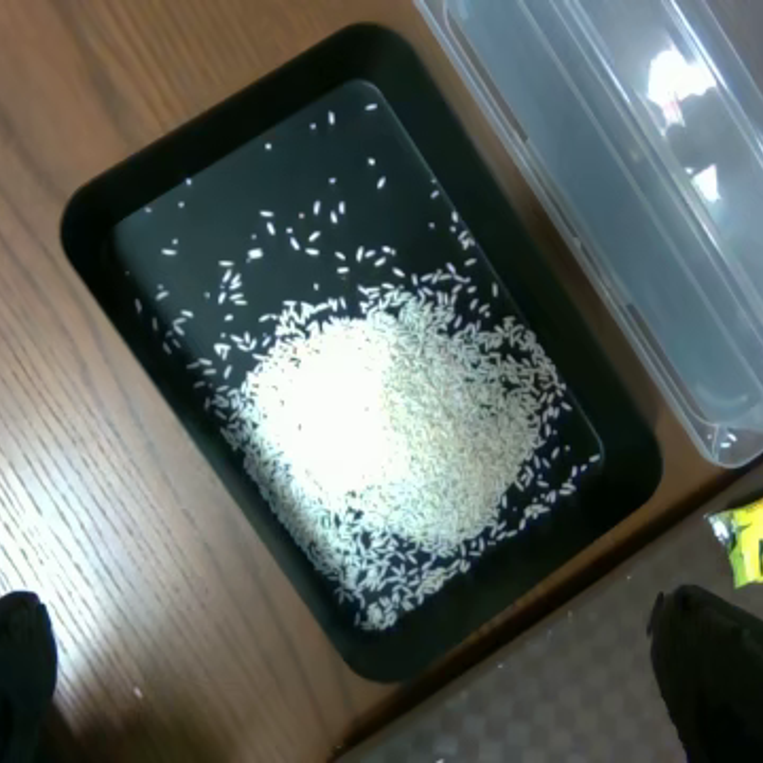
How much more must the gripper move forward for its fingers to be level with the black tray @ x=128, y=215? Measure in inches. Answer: 10.5 inches
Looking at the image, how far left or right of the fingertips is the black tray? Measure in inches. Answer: 4.2 inches left
